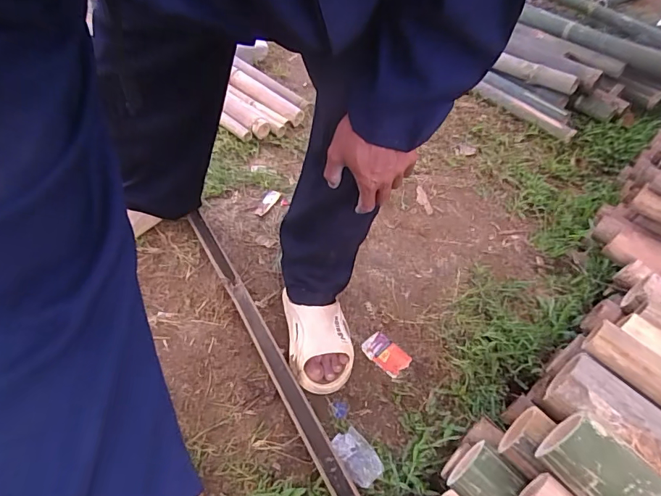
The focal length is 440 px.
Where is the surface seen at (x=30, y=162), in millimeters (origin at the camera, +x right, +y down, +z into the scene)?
(-138, -39, 197)

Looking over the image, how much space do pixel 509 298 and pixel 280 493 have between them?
61.4 cm

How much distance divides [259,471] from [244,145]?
904mm

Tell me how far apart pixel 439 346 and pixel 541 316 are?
0.244 m

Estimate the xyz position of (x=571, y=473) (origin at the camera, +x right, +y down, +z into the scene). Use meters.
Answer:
(0.241, 0.226, 0.458)

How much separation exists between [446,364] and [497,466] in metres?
0.327

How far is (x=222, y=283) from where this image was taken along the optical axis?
3.048ft

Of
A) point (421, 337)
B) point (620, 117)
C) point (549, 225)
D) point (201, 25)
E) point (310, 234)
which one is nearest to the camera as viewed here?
point (201, 25)

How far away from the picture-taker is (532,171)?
137.8cm

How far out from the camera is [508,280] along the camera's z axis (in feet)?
3.348

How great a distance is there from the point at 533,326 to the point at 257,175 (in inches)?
30.01

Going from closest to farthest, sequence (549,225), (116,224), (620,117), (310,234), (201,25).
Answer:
(116,224), (201,25), (310,234), (549,225), (620,117)

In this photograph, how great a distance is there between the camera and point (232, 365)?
2.616 feet

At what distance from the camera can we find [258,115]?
1331 mm

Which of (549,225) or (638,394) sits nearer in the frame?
(638,394)

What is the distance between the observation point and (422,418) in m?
0.776

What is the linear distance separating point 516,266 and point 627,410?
55.0cm

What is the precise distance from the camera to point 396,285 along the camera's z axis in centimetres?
98.3

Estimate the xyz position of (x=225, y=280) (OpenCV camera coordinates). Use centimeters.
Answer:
(-21.5, 6.6, 89.7)

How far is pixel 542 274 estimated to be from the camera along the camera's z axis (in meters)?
1.069

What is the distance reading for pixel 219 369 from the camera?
0.784 meters

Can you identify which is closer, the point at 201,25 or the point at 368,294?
the point at 201,25

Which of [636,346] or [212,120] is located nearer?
[636,346]
